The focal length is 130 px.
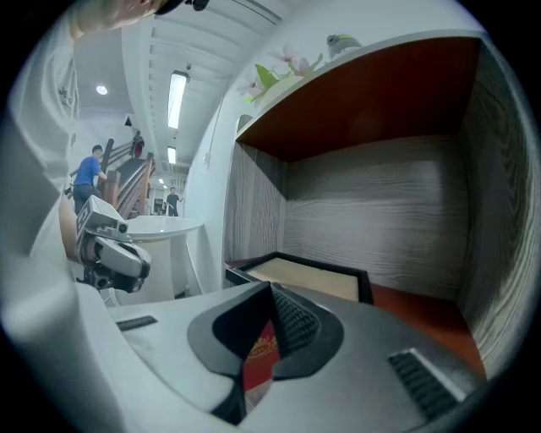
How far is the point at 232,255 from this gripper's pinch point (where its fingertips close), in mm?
106

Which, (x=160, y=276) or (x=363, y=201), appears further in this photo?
(x=160, y=276)

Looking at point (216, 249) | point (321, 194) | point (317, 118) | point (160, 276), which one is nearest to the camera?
point (317, 118)

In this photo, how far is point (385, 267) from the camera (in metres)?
0.12

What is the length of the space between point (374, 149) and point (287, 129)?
0.13m

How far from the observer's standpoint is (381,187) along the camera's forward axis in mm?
136

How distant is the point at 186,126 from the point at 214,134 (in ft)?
5.91

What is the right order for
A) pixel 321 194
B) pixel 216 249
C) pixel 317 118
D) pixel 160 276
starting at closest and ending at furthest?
pixel 317 118 → pixel 321 194 → pixel 160 276 → pixel 216 249

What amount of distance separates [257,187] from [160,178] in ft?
15.24

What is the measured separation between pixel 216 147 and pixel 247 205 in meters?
0.88

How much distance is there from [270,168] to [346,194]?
0.14m

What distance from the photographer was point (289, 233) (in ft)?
0.85

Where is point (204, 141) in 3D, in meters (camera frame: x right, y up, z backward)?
(-0.939, 1.042, -1.528)

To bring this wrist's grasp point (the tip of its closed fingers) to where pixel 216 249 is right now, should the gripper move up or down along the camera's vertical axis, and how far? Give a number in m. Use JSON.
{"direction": "down", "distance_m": 0.131}

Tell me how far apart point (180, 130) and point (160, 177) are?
6.551 feet

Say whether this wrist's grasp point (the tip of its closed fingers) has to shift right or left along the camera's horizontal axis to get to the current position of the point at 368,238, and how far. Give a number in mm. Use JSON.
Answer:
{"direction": "right", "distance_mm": 139}

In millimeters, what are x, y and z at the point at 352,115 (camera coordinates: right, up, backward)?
(91, 113, -107)

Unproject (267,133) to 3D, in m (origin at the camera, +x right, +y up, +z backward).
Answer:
(-0.005, 0.119, -0.165)

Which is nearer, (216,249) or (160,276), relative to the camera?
(160,276)

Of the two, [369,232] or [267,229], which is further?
[267,229]

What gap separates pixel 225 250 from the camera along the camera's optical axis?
19.0 cm

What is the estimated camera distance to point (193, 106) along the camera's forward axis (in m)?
1.51

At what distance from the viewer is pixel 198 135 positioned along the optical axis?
7.645 feet

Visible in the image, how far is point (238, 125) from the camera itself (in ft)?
0.62

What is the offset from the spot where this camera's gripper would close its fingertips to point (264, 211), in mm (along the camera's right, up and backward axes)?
(-5, 60, -127)

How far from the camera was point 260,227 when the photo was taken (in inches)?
9.07

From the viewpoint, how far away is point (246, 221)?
211 mm
